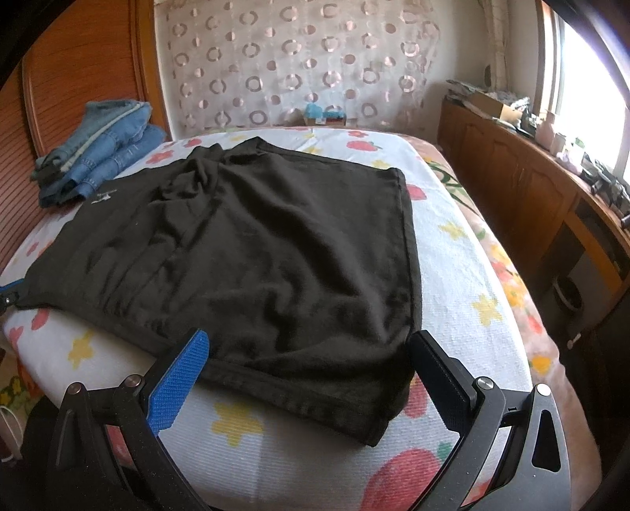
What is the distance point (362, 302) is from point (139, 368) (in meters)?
0.128

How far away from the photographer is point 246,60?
4.614 ft

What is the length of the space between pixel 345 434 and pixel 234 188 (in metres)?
0.212

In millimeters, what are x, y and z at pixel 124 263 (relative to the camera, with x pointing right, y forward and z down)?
(-146, 152, 3)

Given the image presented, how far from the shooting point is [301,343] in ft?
0.359

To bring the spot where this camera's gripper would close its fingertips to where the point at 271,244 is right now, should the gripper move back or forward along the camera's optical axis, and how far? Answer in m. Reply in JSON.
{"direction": "forward", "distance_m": 0.032}

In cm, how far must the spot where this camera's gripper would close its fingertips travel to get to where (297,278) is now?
2.9

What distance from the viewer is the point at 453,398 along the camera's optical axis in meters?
0.061

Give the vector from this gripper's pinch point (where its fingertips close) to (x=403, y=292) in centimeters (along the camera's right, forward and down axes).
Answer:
(5.3, 0.1, -1.8)

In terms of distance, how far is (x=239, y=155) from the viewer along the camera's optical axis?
0.261 meters

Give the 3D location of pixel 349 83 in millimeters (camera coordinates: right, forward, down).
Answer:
(323, 1545, -1417)

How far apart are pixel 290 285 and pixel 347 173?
0.159 meters

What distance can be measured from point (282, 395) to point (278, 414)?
0.012 meters

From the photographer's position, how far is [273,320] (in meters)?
0.120

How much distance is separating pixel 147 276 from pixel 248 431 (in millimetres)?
119

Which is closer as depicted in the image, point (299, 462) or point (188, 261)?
point (299, 462)

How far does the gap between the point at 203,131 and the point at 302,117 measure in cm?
93.3

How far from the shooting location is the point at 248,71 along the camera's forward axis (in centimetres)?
148.3

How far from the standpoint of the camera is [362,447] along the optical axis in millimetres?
78

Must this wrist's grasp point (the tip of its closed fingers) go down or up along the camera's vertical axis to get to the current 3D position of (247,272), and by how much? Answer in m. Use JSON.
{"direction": "up", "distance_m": 0.029}

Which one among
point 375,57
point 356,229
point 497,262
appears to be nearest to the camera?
point 356,229

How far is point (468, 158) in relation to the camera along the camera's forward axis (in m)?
1.317

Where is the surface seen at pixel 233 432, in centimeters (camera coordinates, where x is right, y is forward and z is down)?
(-3.3, 8.3, 7.5)

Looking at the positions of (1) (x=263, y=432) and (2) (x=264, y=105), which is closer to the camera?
(1) (x=263, y=432)

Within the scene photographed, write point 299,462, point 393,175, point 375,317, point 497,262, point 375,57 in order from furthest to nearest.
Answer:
point 375,57 > point 497,262 > point 393,175 > point 375,317 > point 299,462

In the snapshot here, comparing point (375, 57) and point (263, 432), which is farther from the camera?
point (375, 57)

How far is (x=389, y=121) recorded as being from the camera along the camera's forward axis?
169.8 cm
